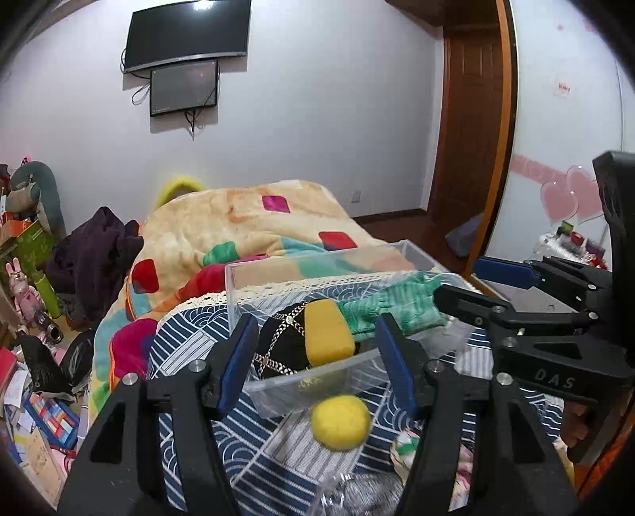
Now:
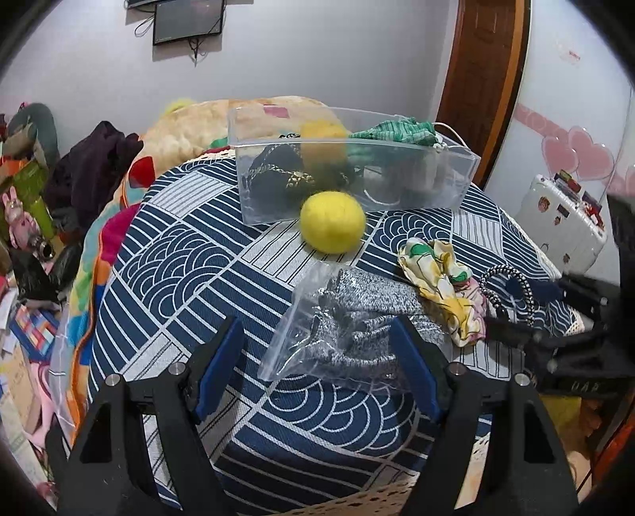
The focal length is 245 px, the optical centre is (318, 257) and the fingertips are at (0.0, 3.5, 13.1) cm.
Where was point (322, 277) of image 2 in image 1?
[334, 483]
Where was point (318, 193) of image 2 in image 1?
[327, 399]
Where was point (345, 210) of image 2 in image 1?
[352, 419]
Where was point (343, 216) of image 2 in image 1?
[350, 425]
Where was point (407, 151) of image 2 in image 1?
[414, 343]
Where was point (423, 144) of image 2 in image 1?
[430, 328]
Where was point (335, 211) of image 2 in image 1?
[343, 421]
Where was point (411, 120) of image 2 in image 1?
[420, 272]
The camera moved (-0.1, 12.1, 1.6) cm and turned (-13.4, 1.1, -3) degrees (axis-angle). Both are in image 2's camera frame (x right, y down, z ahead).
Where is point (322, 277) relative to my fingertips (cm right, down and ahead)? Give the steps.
In image 1: (334, 483)
Lens distortion: too large to triangulate
Depth: about 13.7 cm
Right of the camera = (x - centre x) * depth / focal length = (322 - 318) * 13.7 / 245 = 0.2 cm
Down from the camera = (y - centre y) * depth / focal length = (277 - 257) * 13.7 / 245 = 1.1 cm
From the fingertips = (right, down, depth) - fingertips = (0.2, 1.1, 13.7) - (0.0, 3.5, 13.1) = (0.2, -2.4, 0.6) cm
Between the fingers? no
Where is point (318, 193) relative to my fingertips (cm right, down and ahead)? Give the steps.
In image 1: (327, 399)
Lens distortion: too large to triangulate
Depth: about 17.6 cm
Right of the camera = (x - centre x) * depth / focal length = (318 - 318) * 17.6 / 245 = 0.0 cm
Down from the camera = (y - centre y) * depth / focal length = (193 - 257) * 17.6 / 245 = -4.6 cm
From the fingertips = (right, down, depth) - fingertips = (0.0, -4.6, 17.6) - (0.0, 3.5, 13.1) = (0.0, -8.1, 4.5) cm
Between the fingers? no
